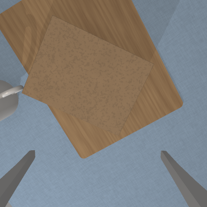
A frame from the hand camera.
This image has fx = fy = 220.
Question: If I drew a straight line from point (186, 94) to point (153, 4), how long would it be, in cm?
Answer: 20.8

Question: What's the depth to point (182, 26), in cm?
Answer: 45.8

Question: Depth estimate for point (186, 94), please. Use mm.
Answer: 486

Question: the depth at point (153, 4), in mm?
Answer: 449

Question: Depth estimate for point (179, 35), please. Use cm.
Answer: 46.1

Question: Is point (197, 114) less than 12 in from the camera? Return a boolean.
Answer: false

